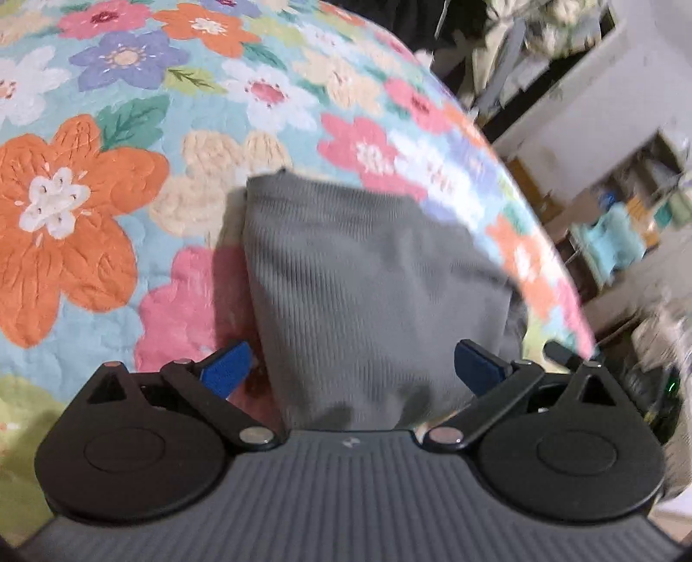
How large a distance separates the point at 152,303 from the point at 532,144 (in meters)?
3.320

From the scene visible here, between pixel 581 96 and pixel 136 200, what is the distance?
10.910 feet

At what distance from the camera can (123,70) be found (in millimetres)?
226

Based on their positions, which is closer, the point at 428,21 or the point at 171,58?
the point at 171,58

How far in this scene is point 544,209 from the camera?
7.950ft

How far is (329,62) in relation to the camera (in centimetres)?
45.9

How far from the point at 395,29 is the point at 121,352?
1.400m

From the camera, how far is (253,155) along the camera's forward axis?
0.267 m

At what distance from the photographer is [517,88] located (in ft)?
6.547

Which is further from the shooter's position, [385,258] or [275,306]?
[385,258]

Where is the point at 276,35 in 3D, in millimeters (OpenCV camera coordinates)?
(-120, -384, 420)

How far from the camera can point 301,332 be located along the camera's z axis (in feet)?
0.565

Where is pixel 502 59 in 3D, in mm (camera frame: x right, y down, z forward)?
(791, -1086, 1277)

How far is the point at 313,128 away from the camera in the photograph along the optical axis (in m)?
0.337

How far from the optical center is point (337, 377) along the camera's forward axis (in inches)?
6.59

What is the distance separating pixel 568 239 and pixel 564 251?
0.084 meters

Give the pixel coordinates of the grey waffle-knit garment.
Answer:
(368,294)

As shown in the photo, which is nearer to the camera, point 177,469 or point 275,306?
point 177,469
